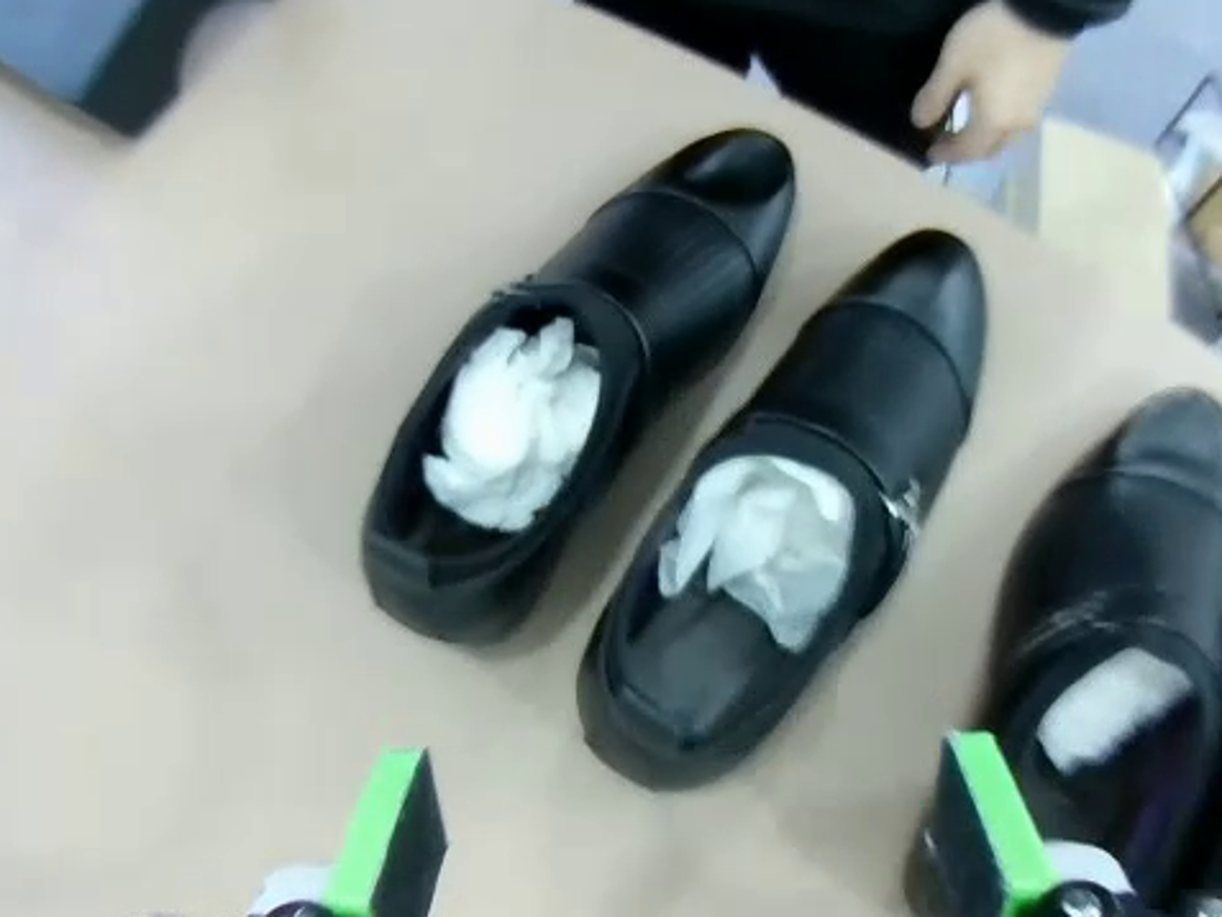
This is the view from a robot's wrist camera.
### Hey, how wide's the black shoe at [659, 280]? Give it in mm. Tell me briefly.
71 mm wide.

